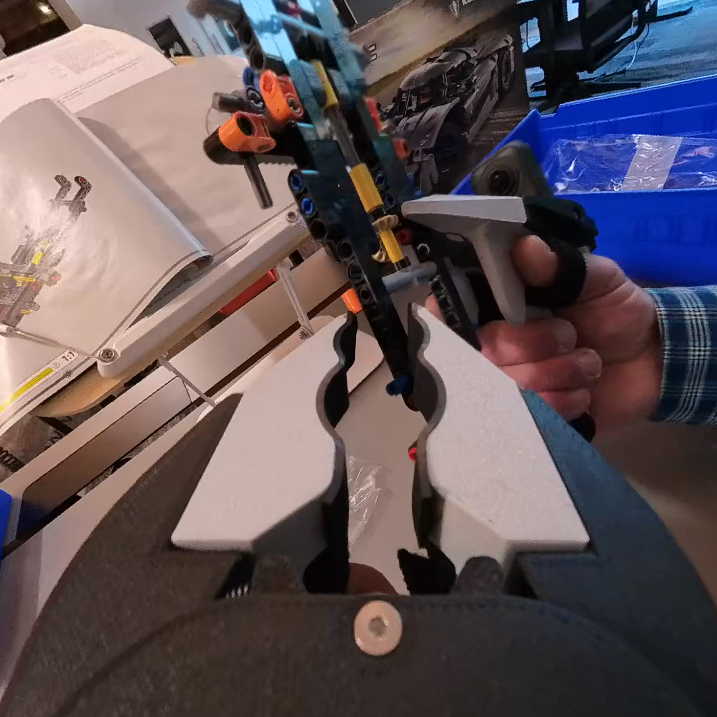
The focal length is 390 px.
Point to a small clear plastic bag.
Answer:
[361, 490]

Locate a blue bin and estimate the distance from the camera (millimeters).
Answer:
[705,210], 280 millimeters

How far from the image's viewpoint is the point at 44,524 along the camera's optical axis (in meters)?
0.523

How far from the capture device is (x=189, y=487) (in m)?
0.074

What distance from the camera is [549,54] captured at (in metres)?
1.966

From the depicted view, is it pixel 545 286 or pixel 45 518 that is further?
pixel 45 518

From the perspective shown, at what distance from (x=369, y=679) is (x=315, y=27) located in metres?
0.189

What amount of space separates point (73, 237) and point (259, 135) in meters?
0.288

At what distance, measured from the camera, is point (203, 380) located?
23.10 inches

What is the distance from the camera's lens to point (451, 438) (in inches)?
3.16

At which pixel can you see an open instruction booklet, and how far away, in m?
(38, 241), 0.328 m

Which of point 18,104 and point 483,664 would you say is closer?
point 483,664

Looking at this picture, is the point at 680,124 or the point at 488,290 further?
the point at 680,124

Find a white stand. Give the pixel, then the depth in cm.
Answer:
(196, 297), 33.2 cm

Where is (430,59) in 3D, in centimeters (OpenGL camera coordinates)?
(10.0, 40.8, -52.7)

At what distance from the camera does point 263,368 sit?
0.531 metres

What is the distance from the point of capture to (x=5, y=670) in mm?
381

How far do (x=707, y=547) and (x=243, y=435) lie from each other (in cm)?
27.8

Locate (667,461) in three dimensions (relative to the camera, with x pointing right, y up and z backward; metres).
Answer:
(0.210, -0.069, -0.255)

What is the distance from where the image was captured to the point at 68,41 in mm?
471

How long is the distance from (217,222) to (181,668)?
0.367 m
